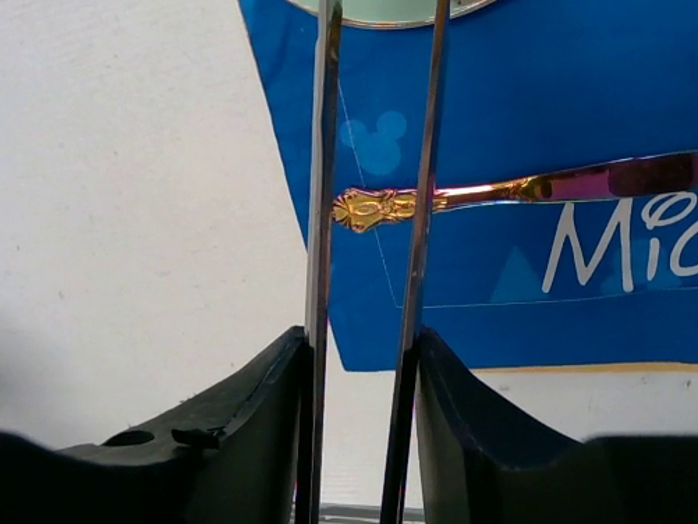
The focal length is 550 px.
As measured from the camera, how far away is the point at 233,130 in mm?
312

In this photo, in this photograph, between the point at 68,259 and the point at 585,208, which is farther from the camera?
the point at 68,259

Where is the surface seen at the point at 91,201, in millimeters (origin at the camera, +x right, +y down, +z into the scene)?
(-169, -40, 371)

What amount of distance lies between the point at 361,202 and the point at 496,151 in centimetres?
7.8

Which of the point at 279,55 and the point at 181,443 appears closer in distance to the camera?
the point at 181,443

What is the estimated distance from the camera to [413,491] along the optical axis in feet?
1.271

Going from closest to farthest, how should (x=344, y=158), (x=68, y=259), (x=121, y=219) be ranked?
(x=344, y=158), (x=121, y=219), (x=68, y=259)

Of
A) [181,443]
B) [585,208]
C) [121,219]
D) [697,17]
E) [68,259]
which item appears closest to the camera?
[181,443]

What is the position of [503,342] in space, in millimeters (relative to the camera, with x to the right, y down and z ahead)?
(89, 46, 308)

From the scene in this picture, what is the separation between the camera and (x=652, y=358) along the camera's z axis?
280mm

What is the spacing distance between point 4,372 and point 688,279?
533 millimetres

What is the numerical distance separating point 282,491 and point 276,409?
1.9 cm

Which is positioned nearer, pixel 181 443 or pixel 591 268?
pixel 181 443

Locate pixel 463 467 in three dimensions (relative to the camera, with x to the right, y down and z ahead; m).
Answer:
(0.013, 0.024, 0.062)

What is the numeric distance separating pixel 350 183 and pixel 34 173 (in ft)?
0.740

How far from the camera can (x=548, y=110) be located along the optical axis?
0.249 metres

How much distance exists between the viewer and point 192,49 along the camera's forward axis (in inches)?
11.79

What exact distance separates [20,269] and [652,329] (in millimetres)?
435

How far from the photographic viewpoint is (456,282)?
303 millimetres

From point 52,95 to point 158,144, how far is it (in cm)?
7.5

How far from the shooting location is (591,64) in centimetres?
23.4

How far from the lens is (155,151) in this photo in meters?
0.337

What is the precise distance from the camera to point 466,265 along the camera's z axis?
29.6cm
